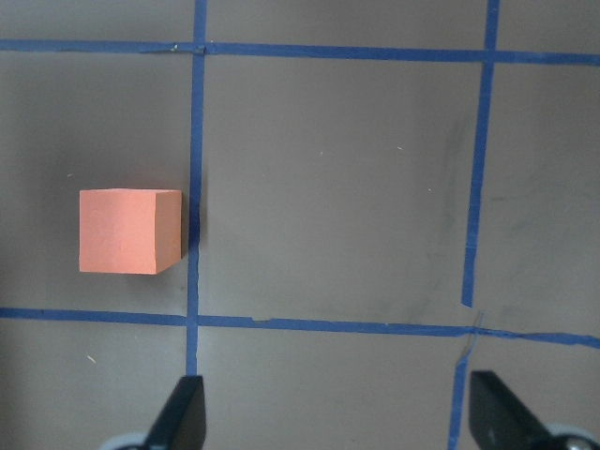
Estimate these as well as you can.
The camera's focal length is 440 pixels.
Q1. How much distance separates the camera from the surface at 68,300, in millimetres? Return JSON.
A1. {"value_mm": 400}

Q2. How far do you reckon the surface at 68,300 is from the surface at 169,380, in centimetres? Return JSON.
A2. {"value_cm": 11.8}

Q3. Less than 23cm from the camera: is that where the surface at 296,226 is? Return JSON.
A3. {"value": false}

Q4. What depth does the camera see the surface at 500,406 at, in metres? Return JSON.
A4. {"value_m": 0.122}

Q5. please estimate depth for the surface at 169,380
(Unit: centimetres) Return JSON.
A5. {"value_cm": 40.6}

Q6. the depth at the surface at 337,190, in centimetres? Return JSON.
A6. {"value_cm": 38.2}

